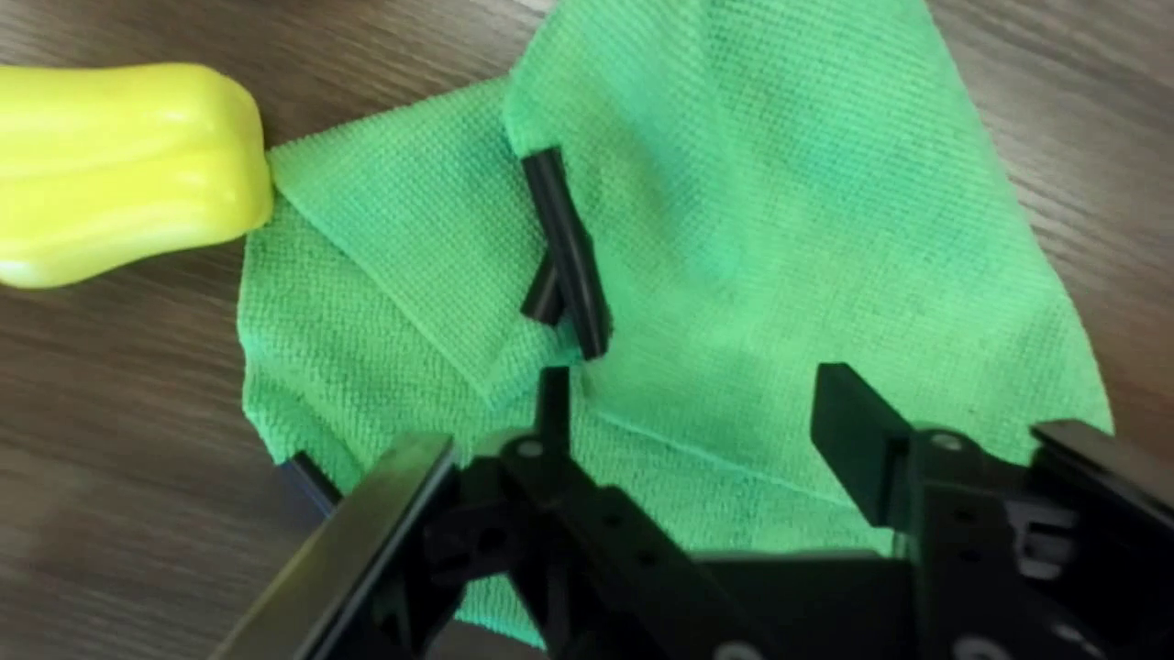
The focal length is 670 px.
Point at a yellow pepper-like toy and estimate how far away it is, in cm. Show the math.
Position in the image: (132, 145)
Edge pixels: (133, 67), (136, 259)
Size in the image = √((136 - 133)² + (259 - 67)²) = 192 px
True size ≈ 4.1 cm
Distance = focal length × true size / size in the image = 670 × 4.1 / 192 = 14.3 cm
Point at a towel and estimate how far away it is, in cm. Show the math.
Position in the image: (792, 195)
Edge pixels: (243, 275), (1055, 275)
Size in the image = 1055 - 243 = 812 px
True size ≈ 21.5 cm
Distance = focal length × true size / size in the image = 670 × 21.5 / 812 = 17.7 cm
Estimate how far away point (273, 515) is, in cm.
19.0
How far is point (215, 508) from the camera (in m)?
0.189
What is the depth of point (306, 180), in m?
0.166
